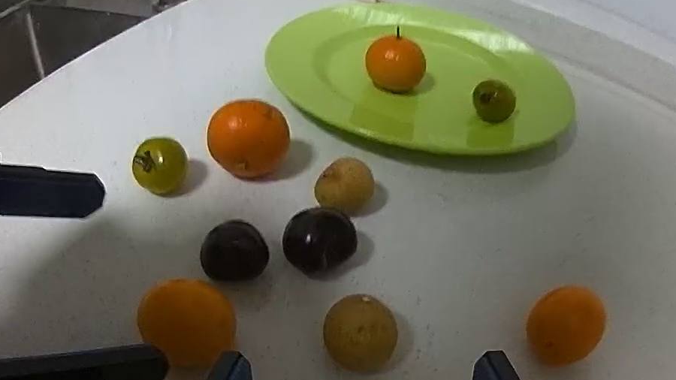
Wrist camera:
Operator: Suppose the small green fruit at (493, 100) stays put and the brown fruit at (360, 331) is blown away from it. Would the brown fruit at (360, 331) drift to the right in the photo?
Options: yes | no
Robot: no
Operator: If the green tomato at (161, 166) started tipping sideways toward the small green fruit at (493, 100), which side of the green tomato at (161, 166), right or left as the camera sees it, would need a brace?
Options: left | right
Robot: right
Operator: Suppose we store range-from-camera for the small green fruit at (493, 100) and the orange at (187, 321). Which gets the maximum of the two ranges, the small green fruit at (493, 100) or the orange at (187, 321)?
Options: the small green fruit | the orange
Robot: the small green fruit
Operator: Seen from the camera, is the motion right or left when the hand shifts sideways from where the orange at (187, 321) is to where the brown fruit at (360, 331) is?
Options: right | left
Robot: right
